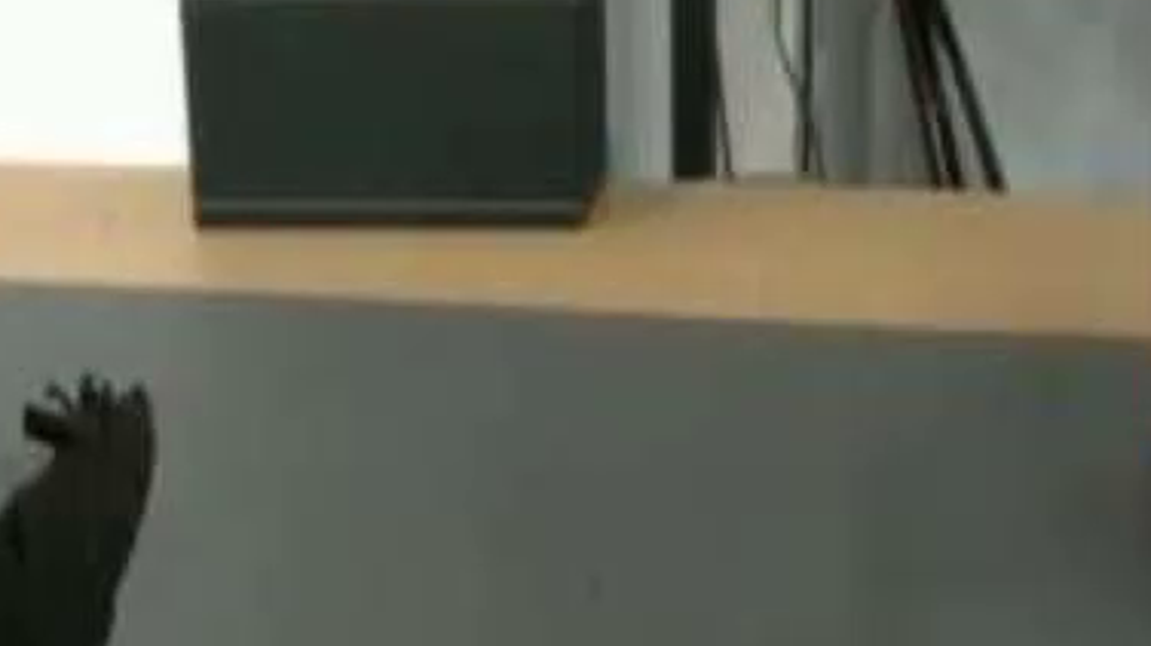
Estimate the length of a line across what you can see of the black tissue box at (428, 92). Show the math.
Actual size ≈ 20.9 cm
Endpoints: (188, 95), (605, 91)
Size in pixels = √((605 − 188)² + (95 − 91)²) = 417 px
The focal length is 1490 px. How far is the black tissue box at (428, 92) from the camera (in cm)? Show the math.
Distance from the camera = focal length × actual size ÷ size in pixels = 1490 × 20.9 ÷ 417 = 74.7 cm
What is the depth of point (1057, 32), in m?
2.86
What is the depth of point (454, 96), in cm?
73.1
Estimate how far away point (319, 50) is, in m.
0.73
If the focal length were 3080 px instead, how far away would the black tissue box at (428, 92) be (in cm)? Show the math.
Distance from the camera = focal length × actual size ÷ size in pixels = 3080 × 20.9 ÷ 417 = 154.4 cm
